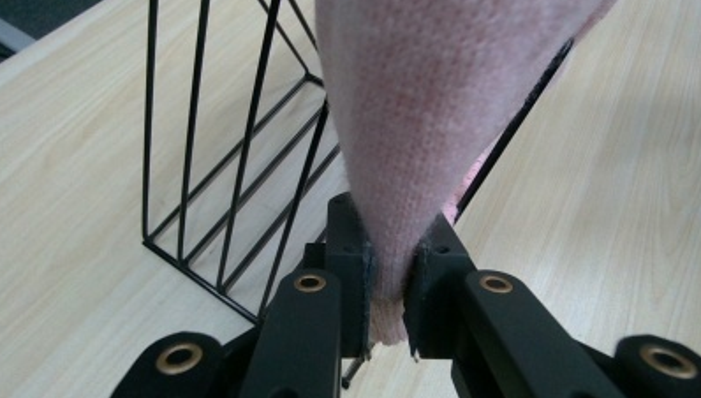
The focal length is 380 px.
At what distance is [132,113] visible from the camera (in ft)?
1.004

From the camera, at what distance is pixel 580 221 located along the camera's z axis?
29.3 cm

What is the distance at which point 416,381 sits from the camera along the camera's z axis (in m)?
0.230

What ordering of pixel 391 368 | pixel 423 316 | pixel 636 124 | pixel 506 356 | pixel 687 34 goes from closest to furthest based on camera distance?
pixel 506 356 → pixel 423 316 → pixel 391 368 → pixel 636 124 → pixel 687 34

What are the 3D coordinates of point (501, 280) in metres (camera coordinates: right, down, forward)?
(0.029, 0.016, 0.075)

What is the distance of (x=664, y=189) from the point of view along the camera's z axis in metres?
0.314

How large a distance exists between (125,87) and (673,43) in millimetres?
544

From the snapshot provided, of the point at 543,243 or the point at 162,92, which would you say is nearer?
the point at 543,243

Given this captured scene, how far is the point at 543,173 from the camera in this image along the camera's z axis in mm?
311

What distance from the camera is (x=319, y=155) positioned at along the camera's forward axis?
301 mm

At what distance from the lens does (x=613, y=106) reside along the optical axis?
354mm

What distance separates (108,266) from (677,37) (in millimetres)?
577

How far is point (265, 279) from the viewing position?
25.1cm

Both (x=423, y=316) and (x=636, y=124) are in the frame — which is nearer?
(x=423, y=316)

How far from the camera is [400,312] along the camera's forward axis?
0.099 meters

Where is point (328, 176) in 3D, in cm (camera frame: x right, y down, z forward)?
(-1.7, -1.7, 29.2)

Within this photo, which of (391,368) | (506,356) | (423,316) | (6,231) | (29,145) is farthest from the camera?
(29,145)

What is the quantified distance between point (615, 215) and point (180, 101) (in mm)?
361

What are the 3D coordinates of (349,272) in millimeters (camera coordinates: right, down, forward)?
(0, 15, 81)

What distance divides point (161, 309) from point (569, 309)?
0.268 meters

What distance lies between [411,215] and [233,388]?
4.4cm

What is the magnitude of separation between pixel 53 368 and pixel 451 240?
0.817 feet

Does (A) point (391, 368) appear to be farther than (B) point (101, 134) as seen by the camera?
No
